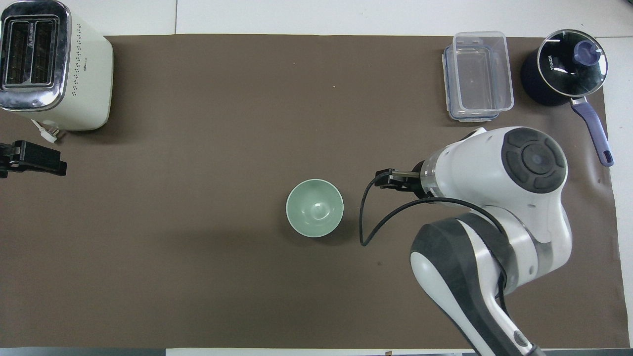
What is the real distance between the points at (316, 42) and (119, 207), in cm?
65.5
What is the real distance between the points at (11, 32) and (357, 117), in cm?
78.9
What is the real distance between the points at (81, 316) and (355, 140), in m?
0.793
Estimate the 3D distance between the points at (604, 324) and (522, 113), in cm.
54.6
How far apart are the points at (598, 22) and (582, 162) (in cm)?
39.5
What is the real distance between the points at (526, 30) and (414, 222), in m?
0.604
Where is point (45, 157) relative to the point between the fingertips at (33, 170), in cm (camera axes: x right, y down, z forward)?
5.8, -1.6, -5.0
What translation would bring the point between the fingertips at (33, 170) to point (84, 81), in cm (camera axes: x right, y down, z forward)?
-9.4, -20.7, 25.0
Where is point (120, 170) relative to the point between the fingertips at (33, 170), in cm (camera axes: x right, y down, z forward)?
-6.7, -0.8, 34.2
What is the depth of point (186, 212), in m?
0.847
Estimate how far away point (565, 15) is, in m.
0.911
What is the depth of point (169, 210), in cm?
84.5
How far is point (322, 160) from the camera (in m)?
0.863
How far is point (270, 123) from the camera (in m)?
0.877
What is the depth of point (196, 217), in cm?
84.9
